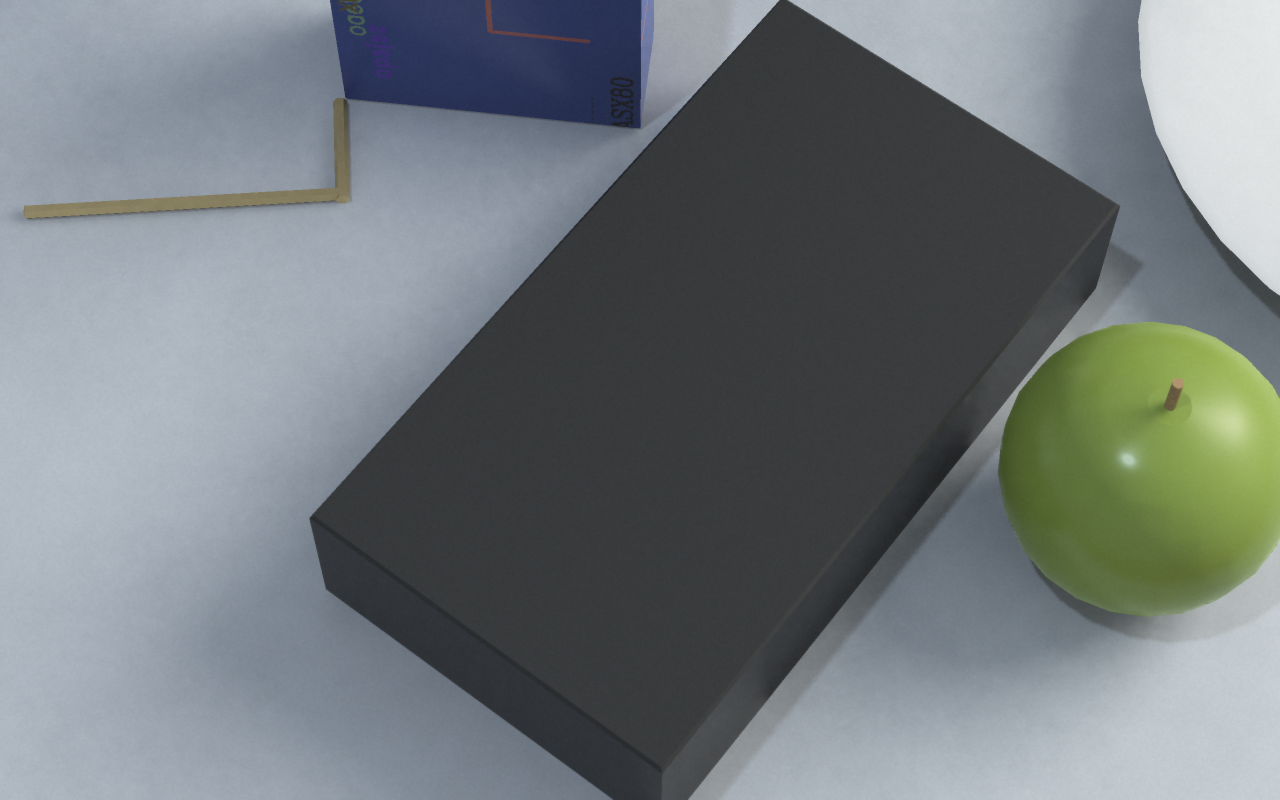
| measured depth of the hex key at pixel (223, 199) | 68.6cm |
| the box at pixel (714, 406) observed depth | 61.9cm |
| the spot at (625, 190) distance to camera | 64.5cm |
| range to the spot at (1252, 390) | 60.5cm |
| the spot at (1143, 175) z distance from camera | 69.4cm |
